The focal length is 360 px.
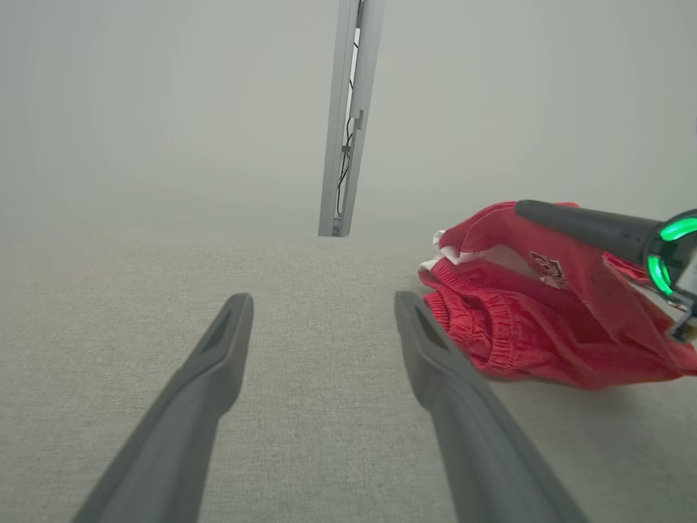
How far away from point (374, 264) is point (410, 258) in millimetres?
53

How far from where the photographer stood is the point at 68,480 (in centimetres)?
17.6

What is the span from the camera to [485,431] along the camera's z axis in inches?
2.55

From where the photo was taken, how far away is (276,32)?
1.902 ft

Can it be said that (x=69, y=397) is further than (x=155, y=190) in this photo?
No

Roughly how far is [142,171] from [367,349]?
596mm

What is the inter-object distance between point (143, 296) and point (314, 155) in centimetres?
46.8

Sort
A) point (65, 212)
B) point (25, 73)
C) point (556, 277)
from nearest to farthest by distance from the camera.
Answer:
point (556, 277) → point (25, 73) → point (65, 212)

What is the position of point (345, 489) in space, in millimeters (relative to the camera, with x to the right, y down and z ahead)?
(-2, 123, 195)

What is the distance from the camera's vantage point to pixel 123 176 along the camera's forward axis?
2.131 feet

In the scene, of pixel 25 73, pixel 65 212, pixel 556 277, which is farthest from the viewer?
pixel 65 212

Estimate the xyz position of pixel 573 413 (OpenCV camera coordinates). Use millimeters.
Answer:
(157, 106, 257)

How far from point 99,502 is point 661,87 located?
3.339ft

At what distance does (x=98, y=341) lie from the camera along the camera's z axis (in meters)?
0.258

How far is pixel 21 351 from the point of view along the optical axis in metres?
0.242

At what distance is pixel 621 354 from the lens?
0.239 metres

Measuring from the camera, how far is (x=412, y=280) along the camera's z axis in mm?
391

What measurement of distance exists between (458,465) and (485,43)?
755 mm

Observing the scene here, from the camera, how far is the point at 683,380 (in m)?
0.302

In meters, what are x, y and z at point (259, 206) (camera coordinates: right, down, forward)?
(-0.183, -0.112, 0.730)

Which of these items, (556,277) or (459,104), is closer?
(556,277)

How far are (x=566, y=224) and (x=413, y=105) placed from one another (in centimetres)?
53.4

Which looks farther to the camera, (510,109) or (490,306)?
(510,109)
